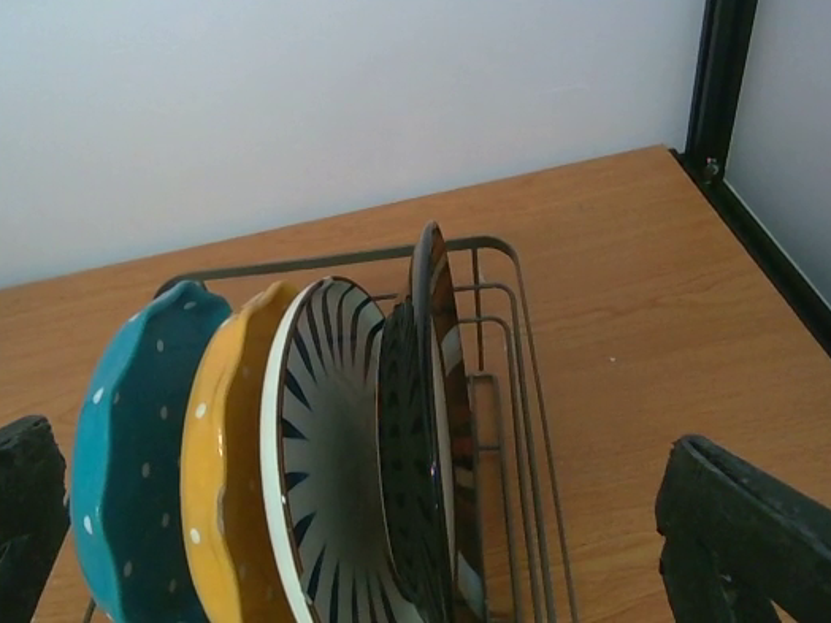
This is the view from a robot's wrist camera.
How much left-right adjustment before the fingers are lined up with the dish rack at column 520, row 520?
Answer:
Right by 0.097m.
Please estimate how far the teal plate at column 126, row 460 lies ahead of the gripper tips along its pointing axis.
Answer:
About 0.128m.
Please tell me the depth of the dish rack as seen from the camera.
Answer:
About 0.379m.
Tell me the horizontal and vertical moves to align the end effector with the teal plate.
Answer:
Left by 0.106m, down by 0.143m.
